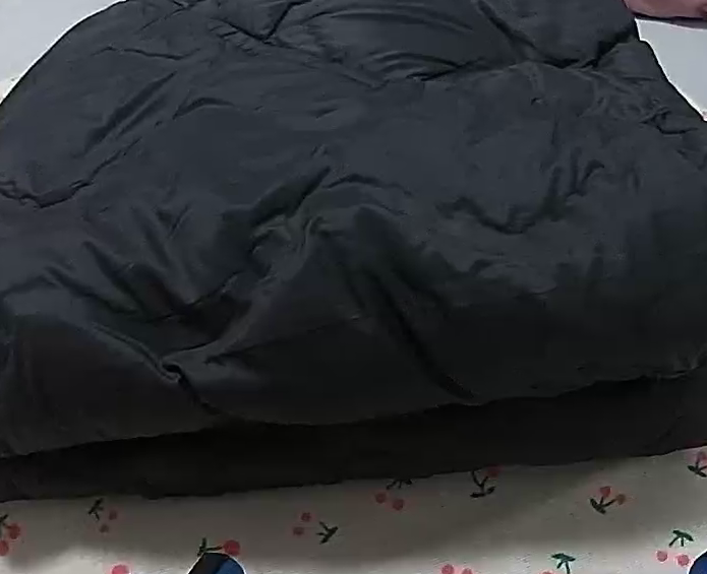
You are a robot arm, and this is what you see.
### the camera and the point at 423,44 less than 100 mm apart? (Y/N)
N

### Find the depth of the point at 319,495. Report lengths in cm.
21.3 cm

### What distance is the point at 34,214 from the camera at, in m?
0.173 m

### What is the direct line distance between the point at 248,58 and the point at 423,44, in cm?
6.1 cm

